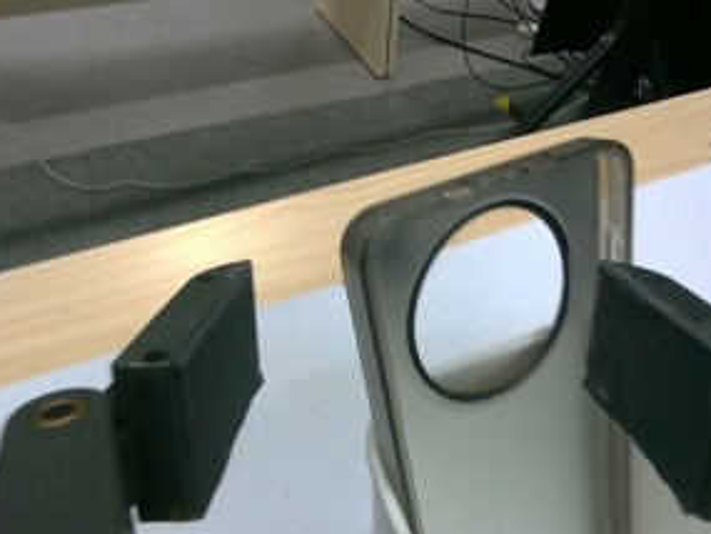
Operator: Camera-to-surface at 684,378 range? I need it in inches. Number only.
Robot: 2.9
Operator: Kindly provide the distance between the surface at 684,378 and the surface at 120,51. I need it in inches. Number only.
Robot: 80.6
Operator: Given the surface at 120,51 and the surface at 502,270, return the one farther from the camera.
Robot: surface at 120,51
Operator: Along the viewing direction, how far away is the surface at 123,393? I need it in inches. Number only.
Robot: 2.7
